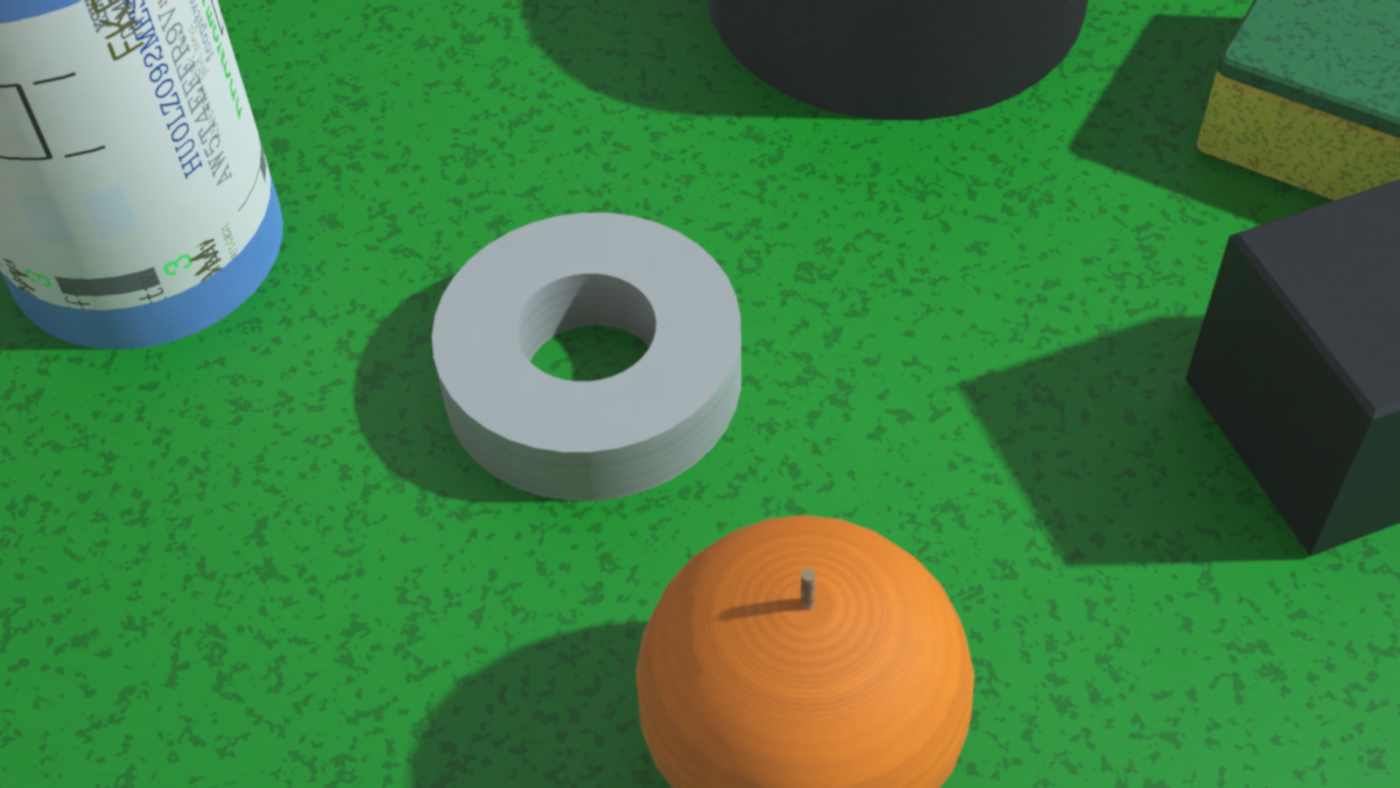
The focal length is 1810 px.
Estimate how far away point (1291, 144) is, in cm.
44.8
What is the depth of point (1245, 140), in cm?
45.4
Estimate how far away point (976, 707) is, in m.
0.373
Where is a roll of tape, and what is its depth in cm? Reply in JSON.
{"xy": [599, 418], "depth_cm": 39.7}
